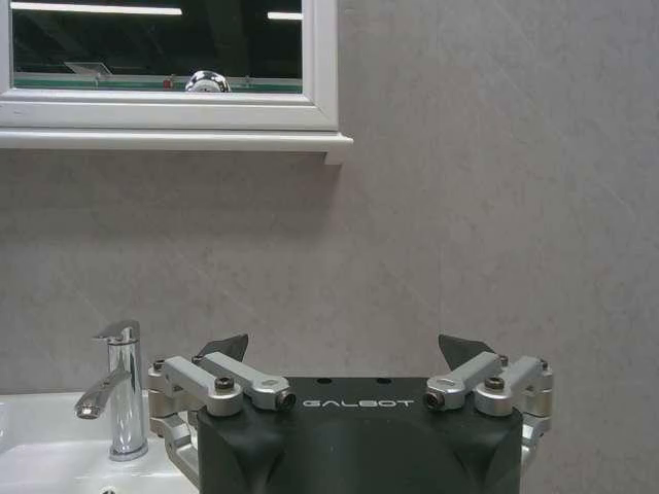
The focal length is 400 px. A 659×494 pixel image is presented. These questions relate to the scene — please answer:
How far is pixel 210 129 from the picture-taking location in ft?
1.79

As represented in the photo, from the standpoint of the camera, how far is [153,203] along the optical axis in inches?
25.30

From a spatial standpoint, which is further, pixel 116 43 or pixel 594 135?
pixel 594 135

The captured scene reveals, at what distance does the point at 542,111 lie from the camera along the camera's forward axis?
688 mm

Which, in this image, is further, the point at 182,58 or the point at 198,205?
the point at 198,205

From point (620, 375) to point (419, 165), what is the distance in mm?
523

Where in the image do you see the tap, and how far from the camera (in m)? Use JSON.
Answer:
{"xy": [117, 390], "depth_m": 0.557}

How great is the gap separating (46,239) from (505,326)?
768 mm

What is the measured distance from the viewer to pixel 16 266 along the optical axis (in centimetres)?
62.8

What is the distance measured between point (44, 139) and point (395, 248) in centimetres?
52.7

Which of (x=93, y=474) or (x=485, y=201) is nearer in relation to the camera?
(x=93, y=474)

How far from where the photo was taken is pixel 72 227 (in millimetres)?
634

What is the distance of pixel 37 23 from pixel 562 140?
0.83 m

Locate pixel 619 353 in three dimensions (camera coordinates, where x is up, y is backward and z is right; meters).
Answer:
(-0.185, -0.710, 0.528)

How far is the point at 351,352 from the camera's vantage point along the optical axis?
0.67 meters

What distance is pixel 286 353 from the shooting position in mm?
662

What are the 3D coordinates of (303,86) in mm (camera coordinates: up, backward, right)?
(227, -558, -29)

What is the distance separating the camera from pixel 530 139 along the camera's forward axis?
68.7cm
